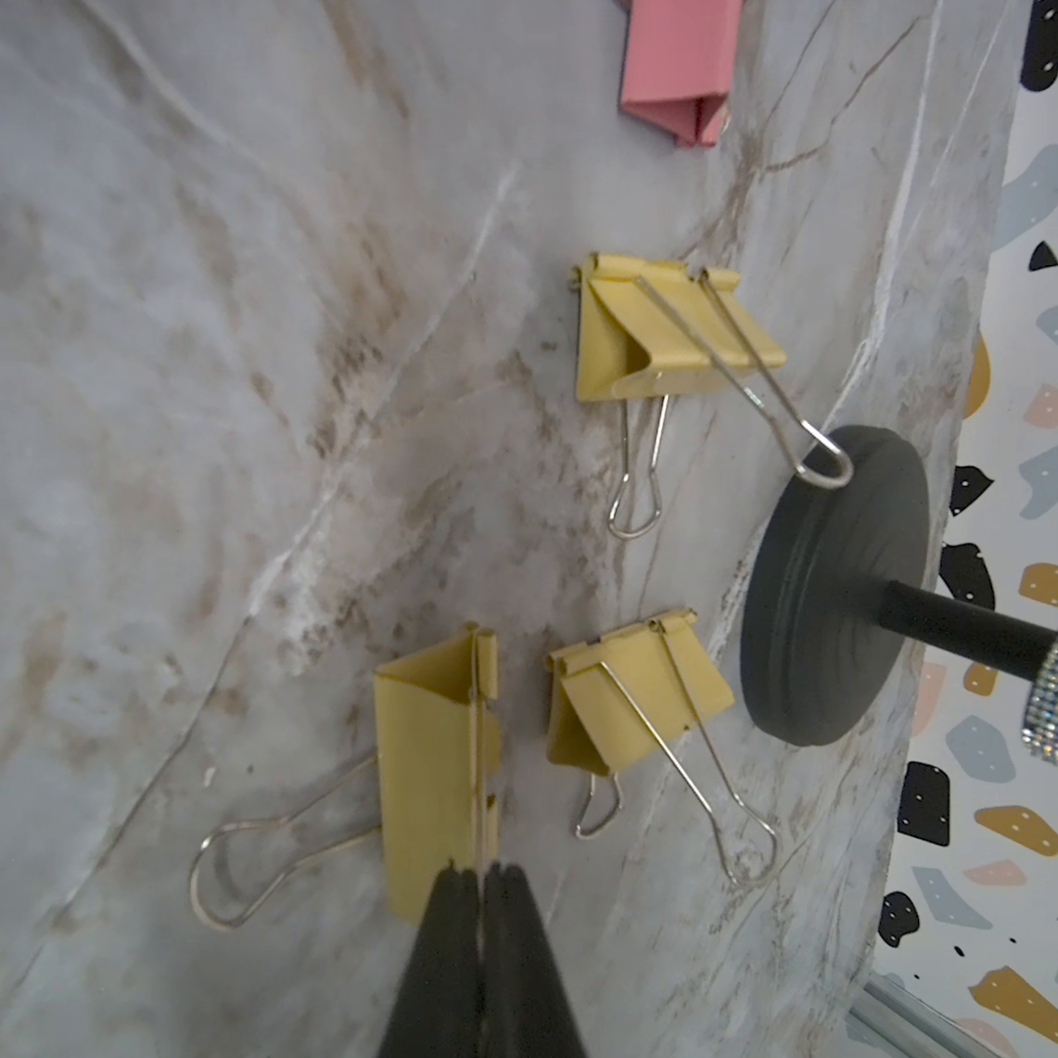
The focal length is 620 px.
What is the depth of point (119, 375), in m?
0.083
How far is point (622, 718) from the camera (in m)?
0.145
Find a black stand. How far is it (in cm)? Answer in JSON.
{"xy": [833, 588], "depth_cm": 20.0}
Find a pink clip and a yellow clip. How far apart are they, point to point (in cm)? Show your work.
Pink clip: pixel (675, 59), depth ≈ 11.7 cm
Yellow clip: pixel (429, 783), depth ≈ 10.4 cm
Offset across the image ≈ 13.0 cm
Depth offset = 11.7 − 10.4 = 1.3 cm
Total distance = √(offset across the image² + depth offset²) = √(13.0² + 1.3²) = 13.1 cm
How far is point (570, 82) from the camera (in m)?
0.118
